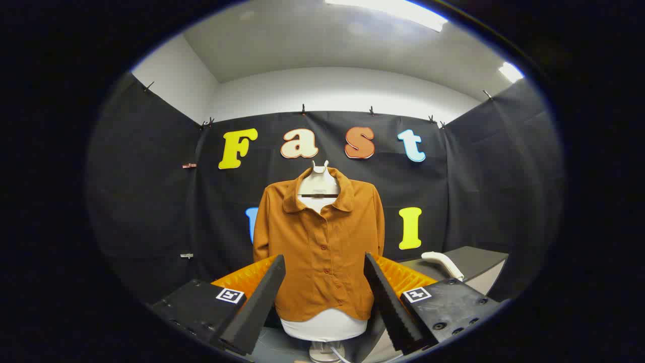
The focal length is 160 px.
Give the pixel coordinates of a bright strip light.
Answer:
(398,9)

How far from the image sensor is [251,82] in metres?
1.313

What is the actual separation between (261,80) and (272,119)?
0.873 meters

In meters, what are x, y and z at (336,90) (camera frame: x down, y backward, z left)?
(-1.007, -1.234, -0.096)

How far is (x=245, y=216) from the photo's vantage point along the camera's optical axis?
0.919 meters

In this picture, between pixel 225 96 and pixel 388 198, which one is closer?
pixel 388 198

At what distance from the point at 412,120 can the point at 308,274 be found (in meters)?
1.359

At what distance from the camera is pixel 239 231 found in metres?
0.902

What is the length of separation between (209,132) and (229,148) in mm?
357

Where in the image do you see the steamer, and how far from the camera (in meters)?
(442, 263), 0.398 meters

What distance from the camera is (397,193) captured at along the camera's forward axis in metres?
0.974

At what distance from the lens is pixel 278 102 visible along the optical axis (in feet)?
3.982

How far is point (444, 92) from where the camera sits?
4.200 feet

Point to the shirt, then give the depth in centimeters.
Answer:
(322,252), 46.5 centimeters

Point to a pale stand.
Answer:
(326,350)

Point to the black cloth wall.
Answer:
(150,201)

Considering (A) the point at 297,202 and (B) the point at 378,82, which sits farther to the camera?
(B) the point at 378,82

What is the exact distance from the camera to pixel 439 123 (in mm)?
1115

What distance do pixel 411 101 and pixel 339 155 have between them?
1043 millimetres

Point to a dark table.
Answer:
[473,259]

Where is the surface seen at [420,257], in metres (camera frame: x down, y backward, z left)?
(0.546, -0.903, -0.647)

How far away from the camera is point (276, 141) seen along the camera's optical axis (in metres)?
1.007
